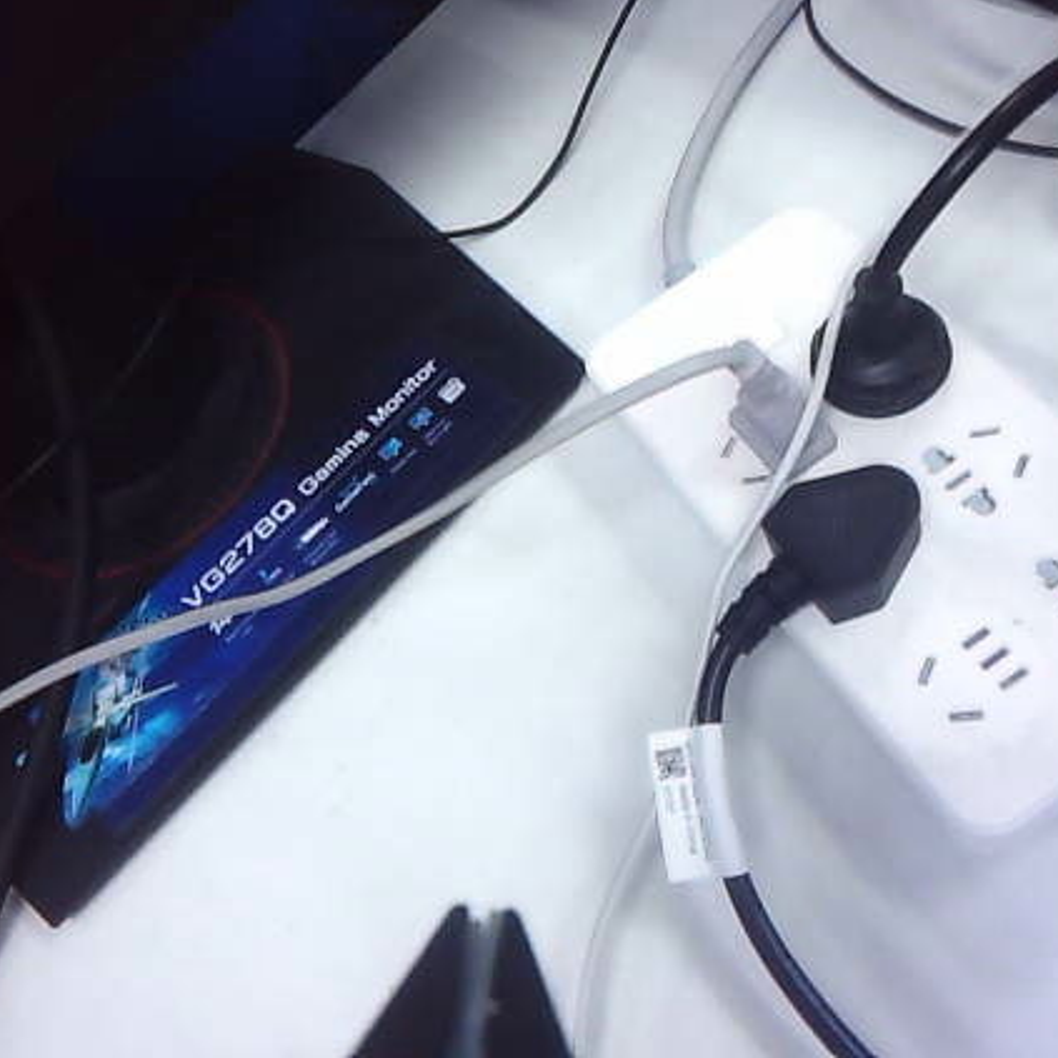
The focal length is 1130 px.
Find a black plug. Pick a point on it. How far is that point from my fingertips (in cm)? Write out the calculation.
Where the fingertips would meet: pixel (483, 916), depth ~ 9.5 cm
Black plug: pixel (891, 358), depth ~ 31.1 cm
Ahead = object depth - fingertip depth = 31.1 - 9.5 = 21.6 cm
Right of the fingertips ~ 9.1 cm
Down from the fingertips ~ -6.6 cm
Distance = sqrt(ahead**2 + right**2 + down**2) = sqrt(21.6**2 + 9.1**2 + (-6.6)**2) = 24.4 cm
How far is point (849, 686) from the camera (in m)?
0.280
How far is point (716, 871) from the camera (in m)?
0.274
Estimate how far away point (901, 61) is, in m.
0.416
